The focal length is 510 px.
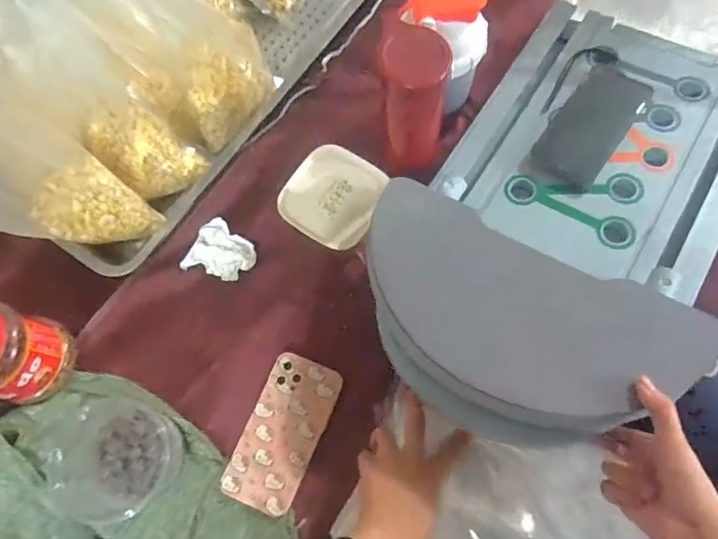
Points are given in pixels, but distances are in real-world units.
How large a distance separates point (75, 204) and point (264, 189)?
199mm

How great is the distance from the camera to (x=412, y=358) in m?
0.498

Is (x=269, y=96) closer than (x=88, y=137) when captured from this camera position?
No

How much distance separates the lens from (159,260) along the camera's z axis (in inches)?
24.68

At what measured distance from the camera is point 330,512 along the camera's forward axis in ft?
1.792

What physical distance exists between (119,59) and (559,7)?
20.77 inches

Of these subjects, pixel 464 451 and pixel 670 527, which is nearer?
pixel 670 527

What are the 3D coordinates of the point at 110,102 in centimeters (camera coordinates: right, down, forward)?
(-27.2, -18.4, 58.5)

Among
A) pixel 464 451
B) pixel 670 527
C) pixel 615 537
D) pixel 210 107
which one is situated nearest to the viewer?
pixel 670 527

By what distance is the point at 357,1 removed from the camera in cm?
68.0

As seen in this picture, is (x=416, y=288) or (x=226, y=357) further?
(x=226, y=357)

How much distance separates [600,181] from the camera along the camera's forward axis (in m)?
0.526

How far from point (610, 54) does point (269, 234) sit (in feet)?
1.531

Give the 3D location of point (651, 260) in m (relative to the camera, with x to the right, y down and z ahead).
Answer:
(0.292, -0.009, 0.485)

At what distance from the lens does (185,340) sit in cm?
61.1

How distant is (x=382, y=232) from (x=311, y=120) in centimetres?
24.6

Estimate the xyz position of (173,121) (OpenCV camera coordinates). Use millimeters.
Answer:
(-221, -178, 631)

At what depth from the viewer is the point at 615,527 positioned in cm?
44.3

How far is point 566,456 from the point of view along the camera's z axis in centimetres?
48.7

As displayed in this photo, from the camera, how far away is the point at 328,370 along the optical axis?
22.94 inches

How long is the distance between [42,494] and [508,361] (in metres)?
0.512

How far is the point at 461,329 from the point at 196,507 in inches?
13.40

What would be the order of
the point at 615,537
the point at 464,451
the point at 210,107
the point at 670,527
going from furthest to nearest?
the point at 210,107 → the point at 464,451 → the point at 615,537 → the point at 670,527
